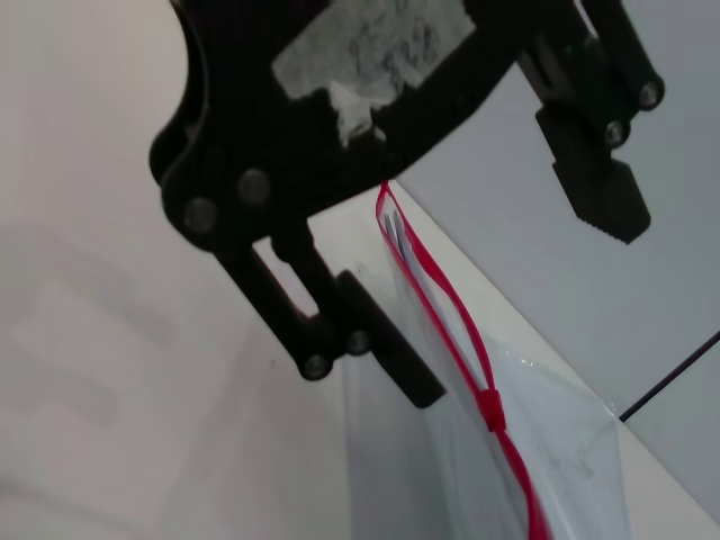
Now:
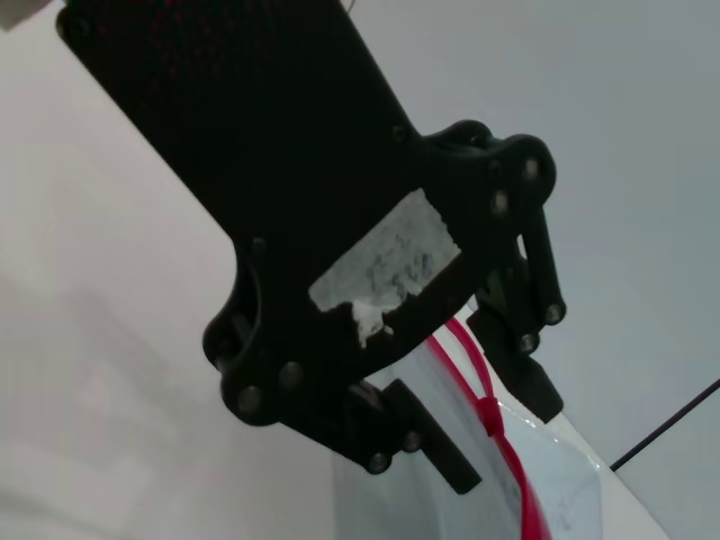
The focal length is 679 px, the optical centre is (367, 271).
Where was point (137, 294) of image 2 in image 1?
[130, 247]
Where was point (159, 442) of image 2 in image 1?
[158, 397]
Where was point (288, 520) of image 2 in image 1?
[297, 472]
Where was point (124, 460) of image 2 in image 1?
[122, 415]
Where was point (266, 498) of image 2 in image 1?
[273, 451]
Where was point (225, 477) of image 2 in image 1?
[230, 430]
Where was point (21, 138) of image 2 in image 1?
[1, 92]
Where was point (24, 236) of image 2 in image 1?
[7, 190]
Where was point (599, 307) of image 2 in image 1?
[613, 247]
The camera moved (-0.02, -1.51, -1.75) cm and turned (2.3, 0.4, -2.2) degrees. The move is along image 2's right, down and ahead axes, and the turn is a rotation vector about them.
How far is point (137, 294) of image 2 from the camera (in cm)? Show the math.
Same point in image 1: (130, 247)
Lens distortion: small
Corrected for the turn = (130, 247) rotated by (-2.3, -0.4, 2.2) degrees = (125, 265)
Shift in y = 265 - 294 = -29 px
Pixels from centre = 265 - 271 = -6 px
Depth = (focal length × move down - pixels from centre × move ahead) / shift = (679 × (-1.51) - (-6) × (-1.75)) / (-29) = (-1025.29 - 10.5) / (-29) = -1035.79 / (-29) = 35.7 cm
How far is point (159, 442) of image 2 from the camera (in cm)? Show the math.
Same point in image 1: (158, 397)
Lens distortion: small
Corrected for the turn = (158, 397) rotated by (-2.3, -0.4, 2.2) degrees = (146, 417)
Shift in y = 417 - 442 = -25 px
Pixels from centre = 417 - 271 = 146 px
Depth = (focal length × move down - pixels from centre × move ahead) / shift = (679 × (-1.51) - 146 × (-1.75)) / (-25) = (-1025.29 - (-255.5)) / (-25) = -769.79 / (-25) = 30.8 cm
